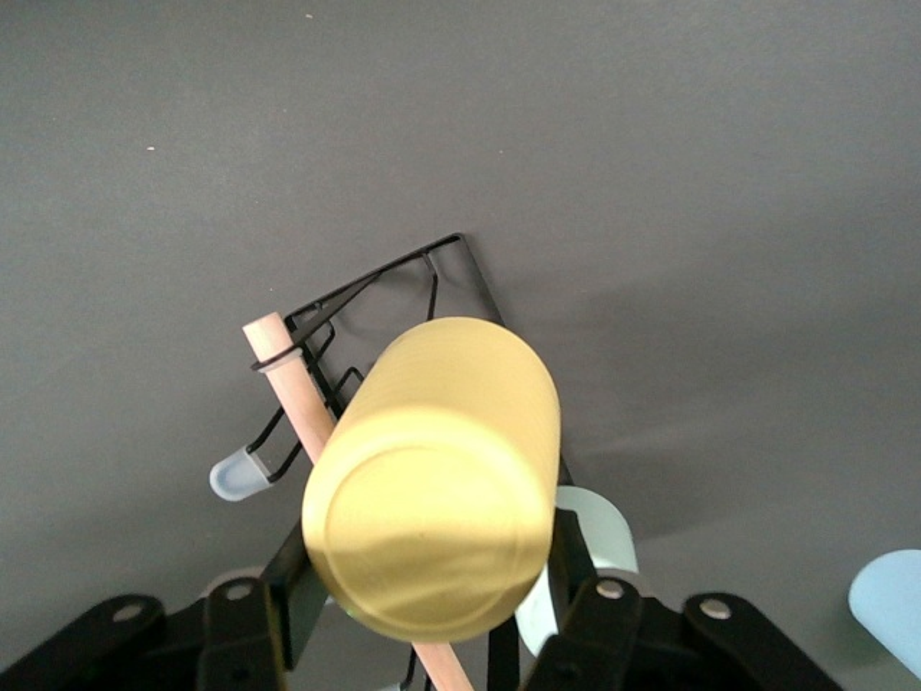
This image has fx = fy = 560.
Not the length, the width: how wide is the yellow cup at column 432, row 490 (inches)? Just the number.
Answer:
2.3
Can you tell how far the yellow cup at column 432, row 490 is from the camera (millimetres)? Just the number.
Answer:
125
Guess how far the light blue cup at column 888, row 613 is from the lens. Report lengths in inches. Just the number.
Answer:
15.3
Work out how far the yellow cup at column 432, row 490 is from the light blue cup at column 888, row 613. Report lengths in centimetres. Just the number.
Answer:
43.1
